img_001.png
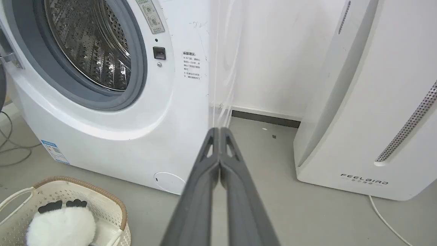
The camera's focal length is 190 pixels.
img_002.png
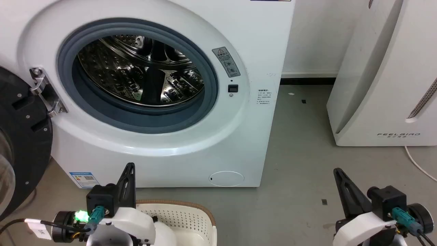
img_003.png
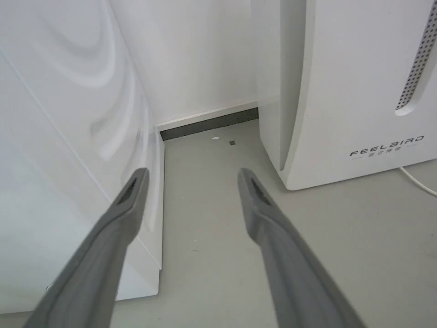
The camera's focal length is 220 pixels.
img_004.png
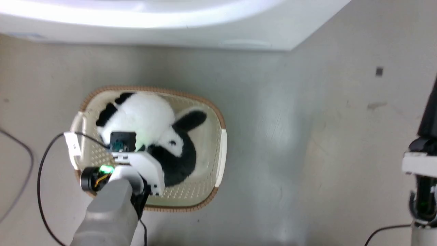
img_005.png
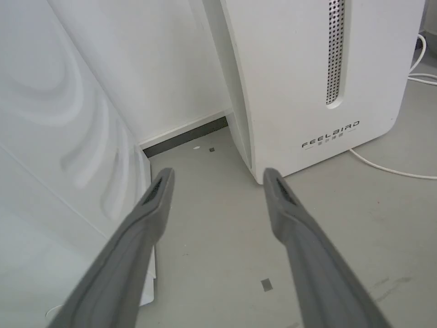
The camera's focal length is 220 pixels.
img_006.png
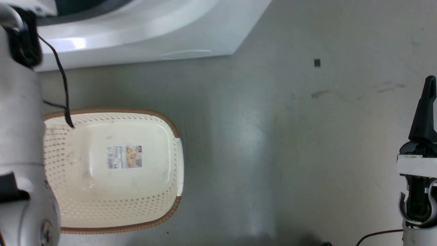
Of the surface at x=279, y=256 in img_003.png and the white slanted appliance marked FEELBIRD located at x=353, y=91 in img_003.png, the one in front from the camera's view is the surface at x=279, y=256 in img_003.png.
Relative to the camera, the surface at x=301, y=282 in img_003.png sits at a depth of 6.6 centimeters.
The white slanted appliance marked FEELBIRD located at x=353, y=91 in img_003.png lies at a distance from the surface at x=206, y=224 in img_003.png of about 37.5 centimeters.
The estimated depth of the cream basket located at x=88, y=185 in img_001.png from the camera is 47.5 centimeters.
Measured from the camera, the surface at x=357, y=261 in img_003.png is 42.0 centimeters away.
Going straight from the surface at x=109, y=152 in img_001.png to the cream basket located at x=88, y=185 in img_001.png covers 10.4 centimeters.
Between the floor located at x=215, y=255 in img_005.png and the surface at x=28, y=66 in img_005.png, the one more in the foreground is the surface at x=28, y=66 in img_005.png.
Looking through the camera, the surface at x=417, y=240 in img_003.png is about 43.1 centimeters away.
